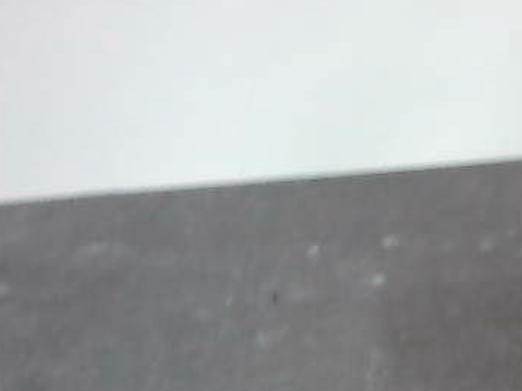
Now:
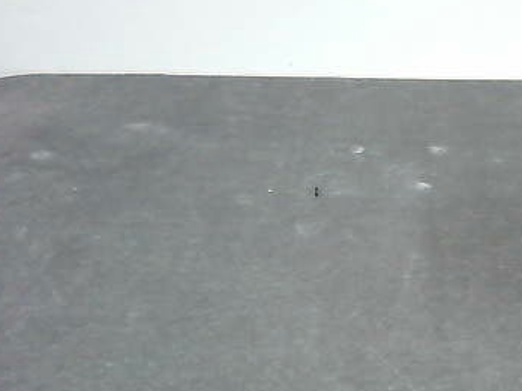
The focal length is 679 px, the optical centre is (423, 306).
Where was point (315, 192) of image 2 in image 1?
[274, 298]
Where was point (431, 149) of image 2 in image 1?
[383, 241]
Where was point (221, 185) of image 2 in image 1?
[180, 301]
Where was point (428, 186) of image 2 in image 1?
[383, 280]
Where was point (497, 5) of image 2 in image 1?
[432, 97]
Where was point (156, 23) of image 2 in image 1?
[106, 145]
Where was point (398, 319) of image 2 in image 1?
out of view
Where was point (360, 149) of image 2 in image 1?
[315, 249]
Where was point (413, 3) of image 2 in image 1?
[353, 104]
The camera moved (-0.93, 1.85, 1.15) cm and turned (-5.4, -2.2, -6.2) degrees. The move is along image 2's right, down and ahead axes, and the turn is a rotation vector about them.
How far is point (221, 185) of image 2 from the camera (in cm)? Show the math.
Same point in image 1: (180, 301)
Lens distortion: small
With the camera's turn undone = (180, 301) rotated by (5.4, 2.2, 6.2) degrees = (213, 213)
Shift in y = 213 - 185 = 28 px
Pixels from centre = 213 - 306 = -93 px
Depth = (focal length · move down - pixels from centre · move ahead) / shift = (679 · 1.85 - (-93) · 1.15) / 28 = (1256.15 - (-106.95)) / 28 = 1363.1 / 28 = 48.7 cm
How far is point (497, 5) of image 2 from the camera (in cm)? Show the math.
Same point in image 1: (432, 97)
Lens distortion: small
With the camera's turn undone = (432, 97) rotated by (5.4, 2.2, 6.2) degrees = (486, 28)
Shift in y = 28 - 5 = 23 px
Pixels from centre = 28 - 306 = -278 px
Depth = (focal length · move down - pixels from centre · move ahead) / shift = (679 · 1.85 - (-278) · 1.15) / 23 = (1256.15 - (-319.7)) / 23 = 1575.85 / 23 = 68.5 cm
